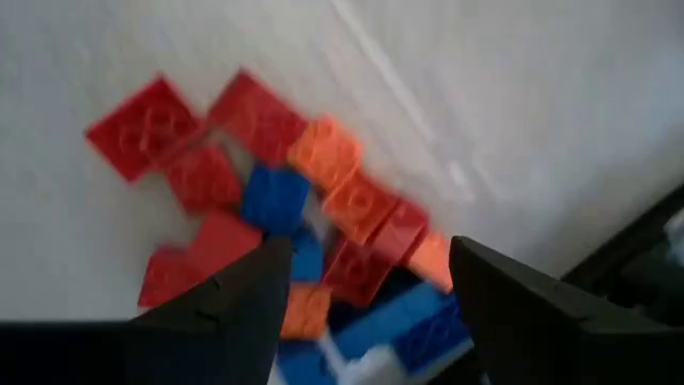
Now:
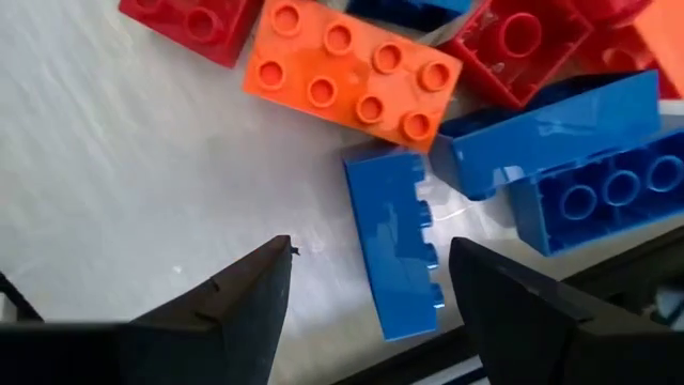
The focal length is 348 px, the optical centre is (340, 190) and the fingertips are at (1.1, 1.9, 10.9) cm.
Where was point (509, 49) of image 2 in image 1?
[352, 279]
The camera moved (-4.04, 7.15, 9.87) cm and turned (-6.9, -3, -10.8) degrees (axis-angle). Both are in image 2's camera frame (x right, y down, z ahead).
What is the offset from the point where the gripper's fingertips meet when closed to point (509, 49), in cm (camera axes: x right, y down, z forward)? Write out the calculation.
Match in image 1: (352, 279)
Lens distortion: small
Without the rotation = (352, 279) rotated by (6.9, 3, 10.8) degrees = (357, 238)
Disparity in y = 238 - 49 = 189 px
Pixels from centre = 238 - 190 = 48 px
Depth = (focal length × move down - pixels from centre × move ahead) / disparity = (348 × 7.15 - 48 × 9.87) / 189 = (2488.2 - 473.76) / 189 = 2014.44 / 189 = 10.7 cm
Right of the camera = (x - centre x) × depth / focal length = (509 - 340) × 10.7 / 348 = 5.2 cm
Down from the camera = (y - centre y) × depth / focal length = (49 - 190) × 10.7 / 348 = -4.3 cm
Offset = (right, down, depth) - fingertips = (5.2, -4.3, 10.7) - (1.1, 1.9, 10.9) = (4.1, -6.2, -0.2) cm
Would closing now pinch that exact spot? no
